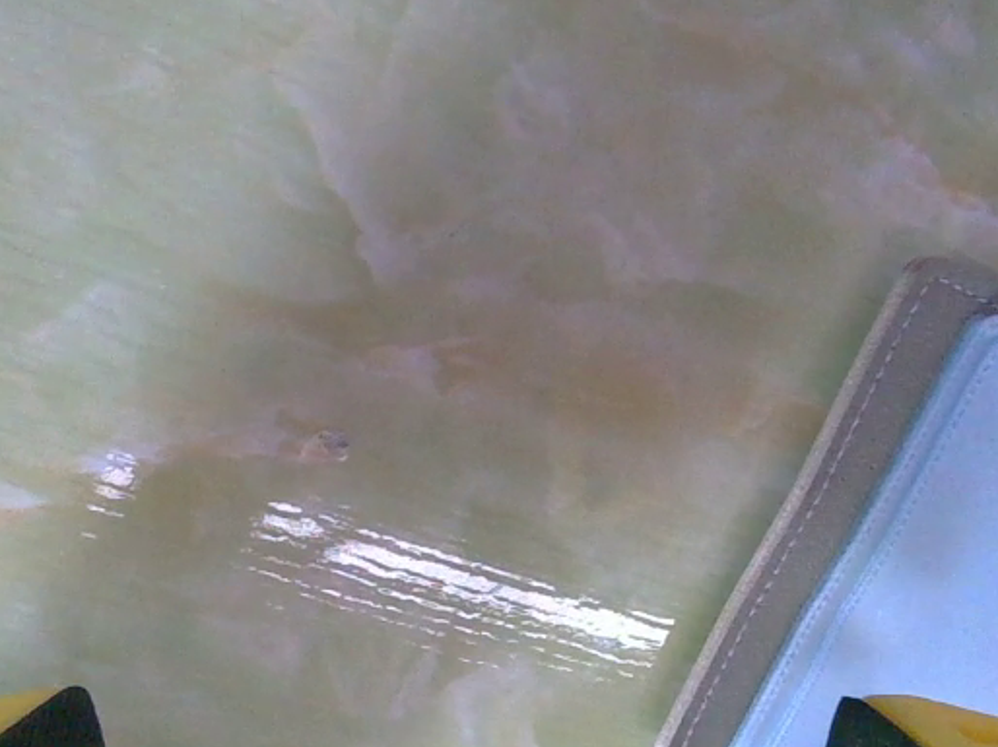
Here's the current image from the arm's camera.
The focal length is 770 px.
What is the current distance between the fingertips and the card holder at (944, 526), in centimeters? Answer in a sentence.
That's about 9.5 cm.
